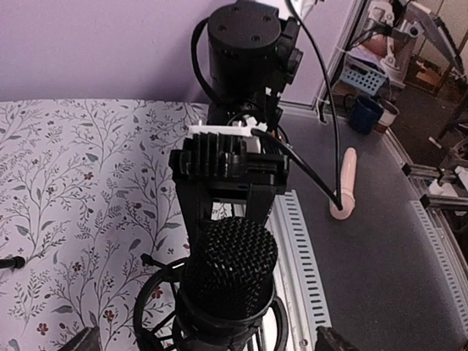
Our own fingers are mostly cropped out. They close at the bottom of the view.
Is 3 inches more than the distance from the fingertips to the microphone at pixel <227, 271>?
yes
